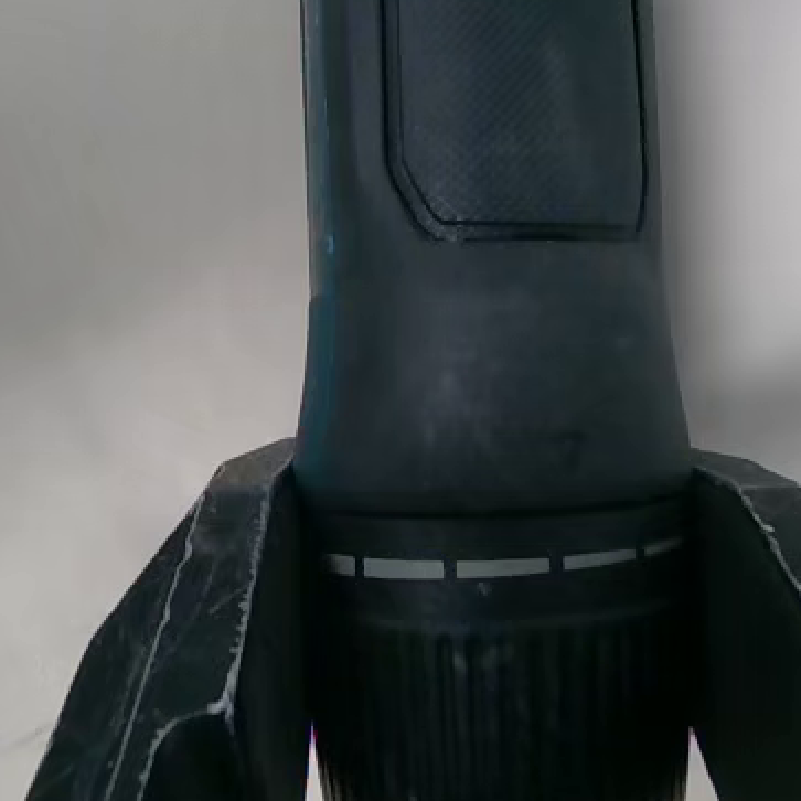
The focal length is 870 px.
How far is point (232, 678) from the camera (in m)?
0.060
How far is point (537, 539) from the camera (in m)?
0.074
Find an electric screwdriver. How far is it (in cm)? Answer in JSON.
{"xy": [495, 438], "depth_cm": 7.3}
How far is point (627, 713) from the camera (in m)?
0.075
